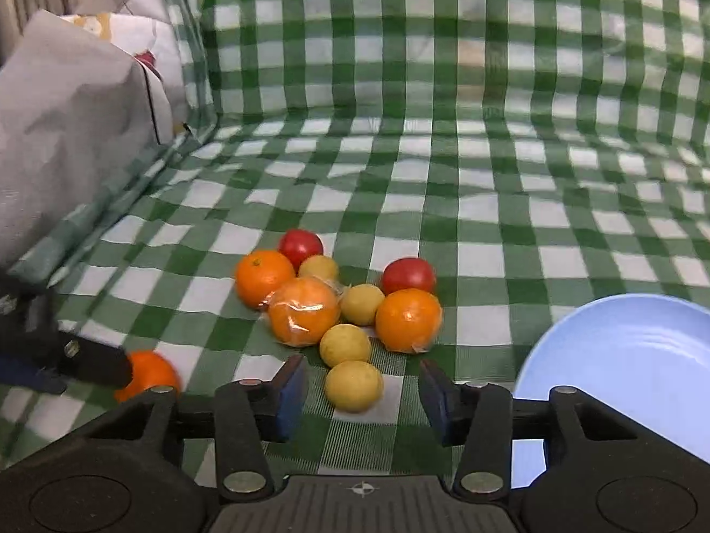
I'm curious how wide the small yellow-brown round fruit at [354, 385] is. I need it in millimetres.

~29 millimetres.

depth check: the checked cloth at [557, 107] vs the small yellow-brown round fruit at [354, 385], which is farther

The checked cloth.

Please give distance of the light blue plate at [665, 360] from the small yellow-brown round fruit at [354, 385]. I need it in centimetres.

~18.6 centimetres.

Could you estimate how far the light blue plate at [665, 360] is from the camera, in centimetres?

~18.8 centimetres.

